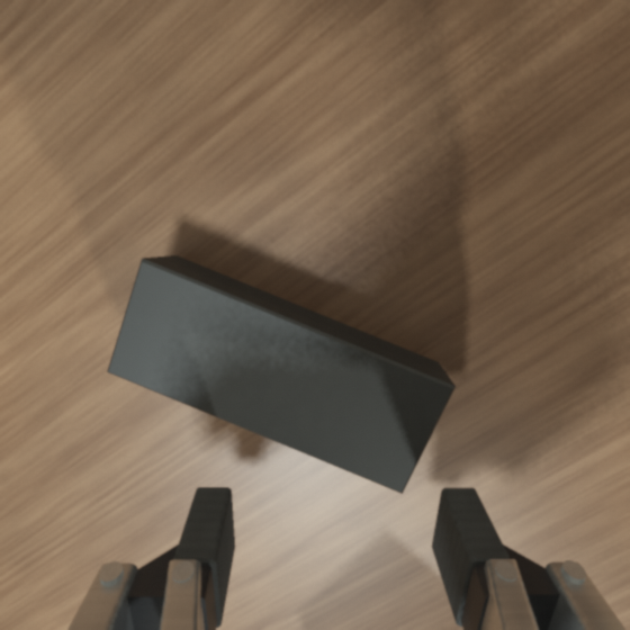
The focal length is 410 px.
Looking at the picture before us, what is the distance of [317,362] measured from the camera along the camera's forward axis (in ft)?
0.365

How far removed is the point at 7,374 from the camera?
0.147 m

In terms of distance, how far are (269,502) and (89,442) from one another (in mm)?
68

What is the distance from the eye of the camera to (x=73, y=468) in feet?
0.496

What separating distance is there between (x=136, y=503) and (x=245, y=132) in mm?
134

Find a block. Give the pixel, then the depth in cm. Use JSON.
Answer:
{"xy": [279, 370], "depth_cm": 11.2}

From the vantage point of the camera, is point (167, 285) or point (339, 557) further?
point (339, 557)

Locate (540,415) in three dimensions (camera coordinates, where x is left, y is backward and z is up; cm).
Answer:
(-7.2, -13.3, -3.2)

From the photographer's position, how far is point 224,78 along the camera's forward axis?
0.404ft

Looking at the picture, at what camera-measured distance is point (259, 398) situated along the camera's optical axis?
0.114m

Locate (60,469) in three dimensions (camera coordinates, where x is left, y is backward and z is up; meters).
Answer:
(0.093, -0.152, -0.057)

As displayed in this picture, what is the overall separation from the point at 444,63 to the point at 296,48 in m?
0.043

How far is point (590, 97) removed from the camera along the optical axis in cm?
11.6

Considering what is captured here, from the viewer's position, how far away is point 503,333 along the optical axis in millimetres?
129

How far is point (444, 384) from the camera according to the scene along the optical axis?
0.110 meters

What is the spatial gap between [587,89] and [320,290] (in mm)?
94

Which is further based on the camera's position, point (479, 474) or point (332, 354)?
point (479, 474)

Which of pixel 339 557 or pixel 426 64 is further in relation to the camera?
pixel 339 557
